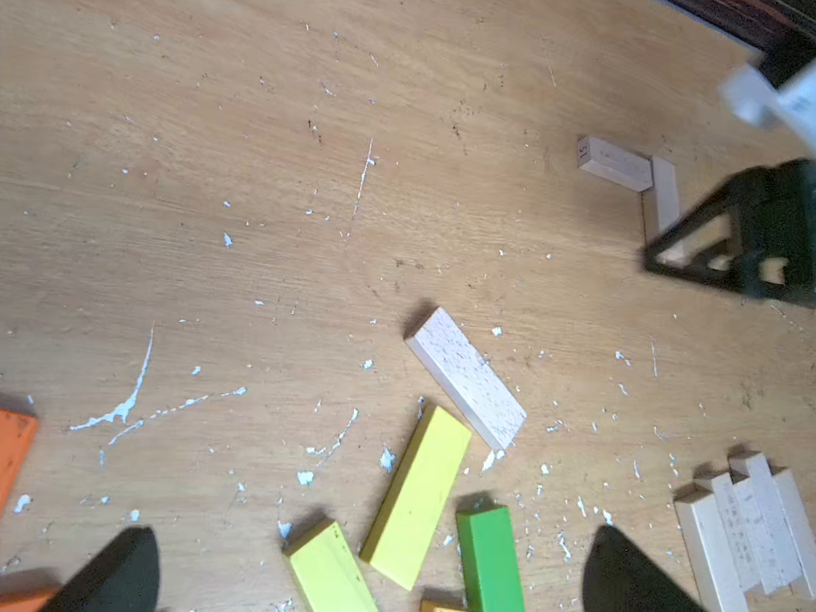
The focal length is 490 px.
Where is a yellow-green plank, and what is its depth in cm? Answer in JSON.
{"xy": [403, 526], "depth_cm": 26.9}
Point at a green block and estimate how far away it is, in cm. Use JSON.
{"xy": [486, 531], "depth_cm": 28.7}
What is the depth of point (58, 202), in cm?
25.0
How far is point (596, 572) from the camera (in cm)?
8.9
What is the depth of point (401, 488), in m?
0.274
